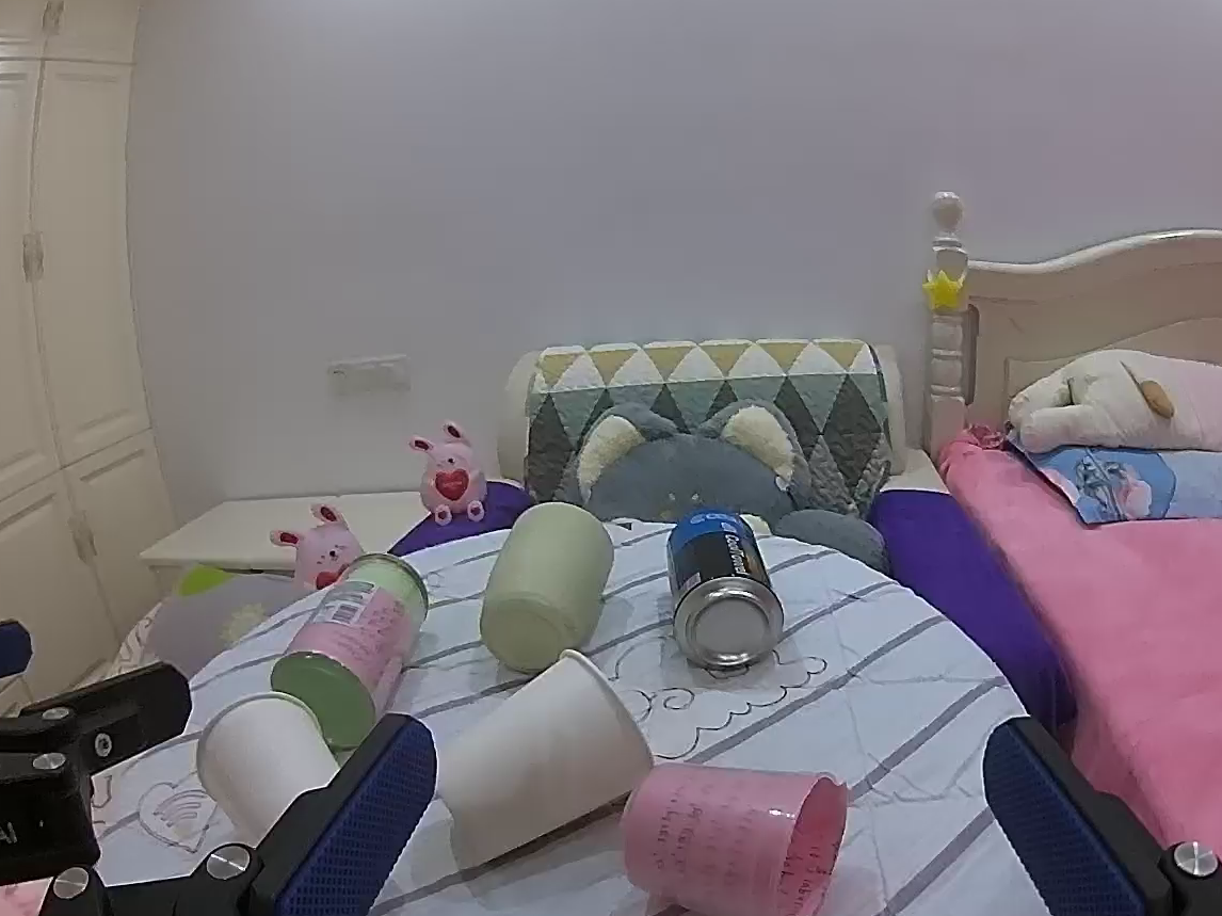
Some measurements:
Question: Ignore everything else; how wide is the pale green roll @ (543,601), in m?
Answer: 0.071m

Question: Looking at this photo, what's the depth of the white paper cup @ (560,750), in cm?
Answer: 25.3cm

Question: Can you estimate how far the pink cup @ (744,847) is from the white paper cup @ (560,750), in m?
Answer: 0.091m

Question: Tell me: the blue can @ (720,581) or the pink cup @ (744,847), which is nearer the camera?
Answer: the pink cup

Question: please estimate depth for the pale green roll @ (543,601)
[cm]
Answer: 36.9cm

